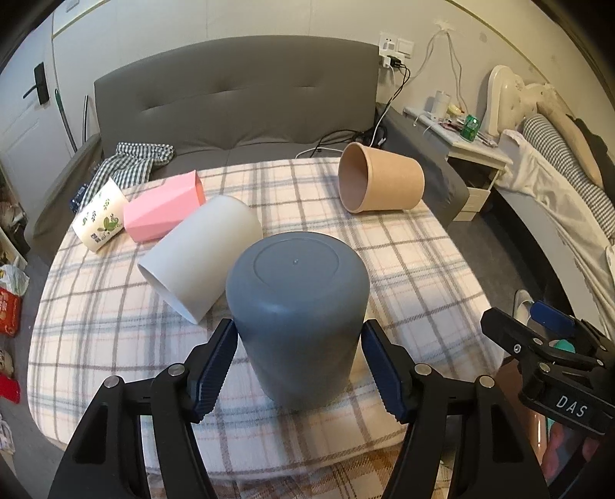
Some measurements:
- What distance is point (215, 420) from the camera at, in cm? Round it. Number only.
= 14
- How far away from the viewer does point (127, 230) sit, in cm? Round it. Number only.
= 21
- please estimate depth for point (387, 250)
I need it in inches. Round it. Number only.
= 10
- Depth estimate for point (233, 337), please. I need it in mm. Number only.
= 107
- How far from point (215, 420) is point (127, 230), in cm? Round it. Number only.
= 21
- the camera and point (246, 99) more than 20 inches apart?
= yes
